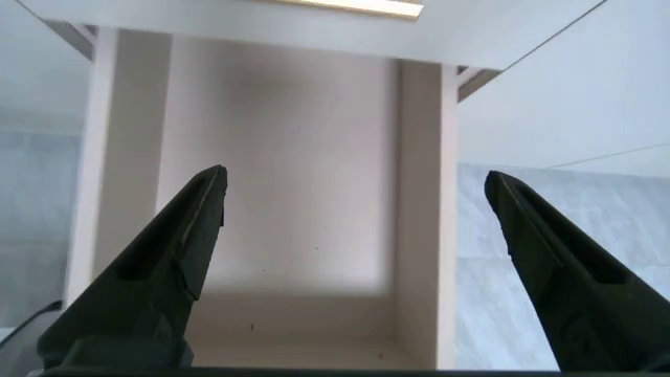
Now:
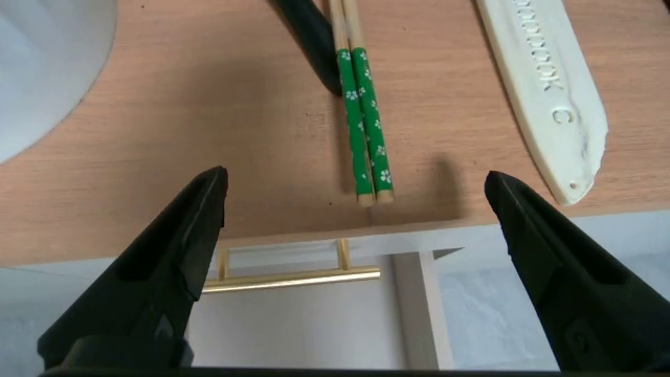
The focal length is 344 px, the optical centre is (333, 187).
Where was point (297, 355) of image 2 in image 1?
[276, 188]
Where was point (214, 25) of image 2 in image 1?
out of view
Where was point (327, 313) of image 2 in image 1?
[314, 151]
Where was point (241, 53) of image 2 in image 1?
out of view
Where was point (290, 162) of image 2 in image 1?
out of view
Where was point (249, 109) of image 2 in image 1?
out of view
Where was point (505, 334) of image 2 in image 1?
[479, 231]
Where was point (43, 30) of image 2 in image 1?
out of view
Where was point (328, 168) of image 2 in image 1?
out of view
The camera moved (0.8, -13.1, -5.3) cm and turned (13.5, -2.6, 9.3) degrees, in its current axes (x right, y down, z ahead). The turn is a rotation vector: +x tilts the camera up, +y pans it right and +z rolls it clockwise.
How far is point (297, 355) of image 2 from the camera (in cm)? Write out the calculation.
In image 1: (276, 188)
Lens distortion: small
Without the rotation = (276, 188) rotated by (-13.5, 2.6, -9.3) degrees = (298, 278)
Shift in y = 278 - 355 = -77 px
Pixels from centre = 278 - 187 = 91 px
Depth = (focal length * move down - pixels from centre * move ahead) / shift = (344 * (-13.1) - 91 * (-5.3)) / (-77) = (-4506.4 - (-482.3)) / (-77) = -4024.1 / (-77) = 52.3 cm
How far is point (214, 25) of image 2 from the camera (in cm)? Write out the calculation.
In image 1: out of view, so can't triangulate
Depth by eye ~ 20.3 cm
